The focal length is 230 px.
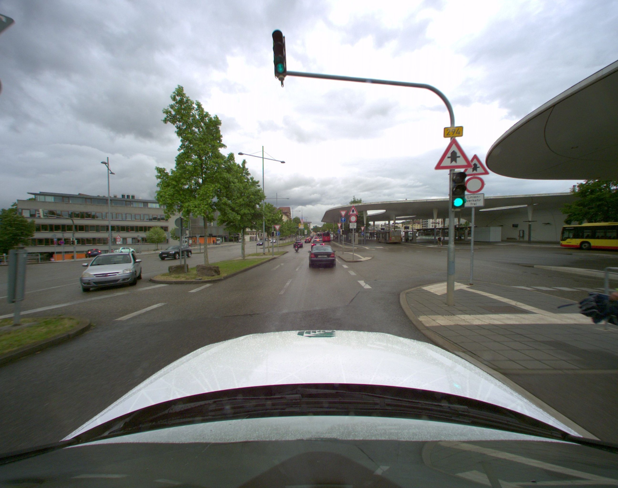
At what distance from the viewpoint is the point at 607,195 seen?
83.2ft

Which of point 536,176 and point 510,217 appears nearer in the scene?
point 536,176

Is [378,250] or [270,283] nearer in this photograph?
[270,283]

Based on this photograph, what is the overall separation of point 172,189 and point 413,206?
1569 inches

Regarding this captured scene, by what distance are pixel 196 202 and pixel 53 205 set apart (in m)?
70.2

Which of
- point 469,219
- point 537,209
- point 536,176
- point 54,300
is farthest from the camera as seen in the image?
point 469,219

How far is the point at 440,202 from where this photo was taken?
39020 millimetres

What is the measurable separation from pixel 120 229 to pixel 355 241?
6156 centimetres

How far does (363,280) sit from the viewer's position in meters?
9.35

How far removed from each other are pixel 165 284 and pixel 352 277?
7.77 m

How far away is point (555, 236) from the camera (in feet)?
146

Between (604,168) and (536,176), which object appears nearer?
(604,168)

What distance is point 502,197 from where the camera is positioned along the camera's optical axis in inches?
1380

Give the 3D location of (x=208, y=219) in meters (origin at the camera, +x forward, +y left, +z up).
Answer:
(13.24, 5.98, 1.32)

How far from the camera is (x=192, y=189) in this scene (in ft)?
36.2

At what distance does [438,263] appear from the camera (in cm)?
1506

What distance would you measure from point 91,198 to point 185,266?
7017cm

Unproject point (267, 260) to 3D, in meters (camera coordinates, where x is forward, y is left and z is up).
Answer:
(19.76, 3.93, -1.52)

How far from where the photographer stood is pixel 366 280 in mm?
9458

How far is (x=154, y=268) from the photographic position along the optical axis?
58.6 ft

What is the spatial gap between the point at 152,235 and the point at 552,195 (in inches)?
2895

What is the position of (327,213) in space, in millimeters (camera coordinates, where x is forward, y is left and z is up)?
(60532, -3628, 7561)

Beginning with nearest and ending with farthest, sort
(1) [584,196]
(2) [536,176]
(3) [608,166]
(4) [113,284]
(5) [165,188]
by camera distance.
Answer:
(4) [113,284] < (5) [165,188] < (3) [608,166] < (2) [536,176] < (1) [584,196]
